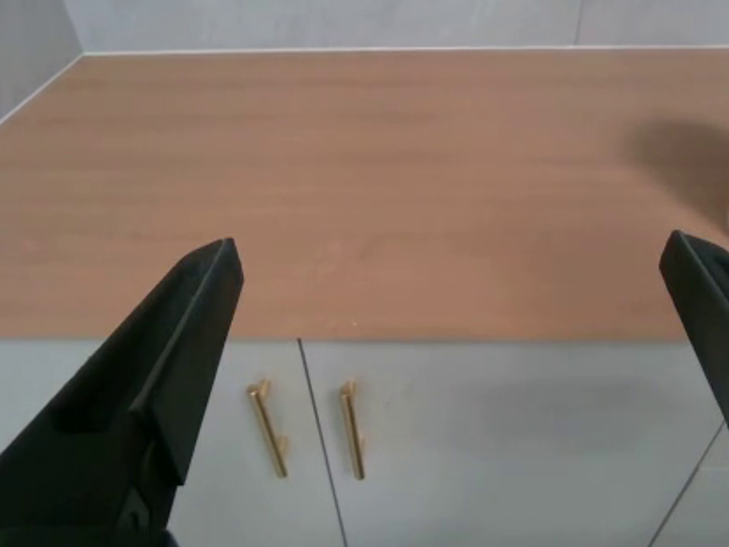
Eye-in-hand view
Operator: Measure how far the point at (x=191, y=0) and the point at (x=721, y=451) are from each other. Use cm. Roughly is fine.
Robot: 92 centimeters
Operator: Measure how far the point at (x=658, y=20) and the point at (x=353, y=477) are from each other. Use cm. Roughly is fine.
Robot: 79 centimeters
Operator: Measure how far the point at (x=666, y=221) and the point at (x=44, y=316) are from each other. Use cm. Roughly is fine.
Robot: 55 centimeters
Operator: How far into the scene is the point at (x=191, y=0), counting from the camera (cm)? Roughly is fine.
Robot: 87 centimeters
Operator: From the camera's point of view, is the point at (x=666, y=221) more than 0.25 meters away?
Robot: yes
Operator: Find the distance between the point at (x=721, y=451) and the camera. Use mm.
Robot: 571 millimeters
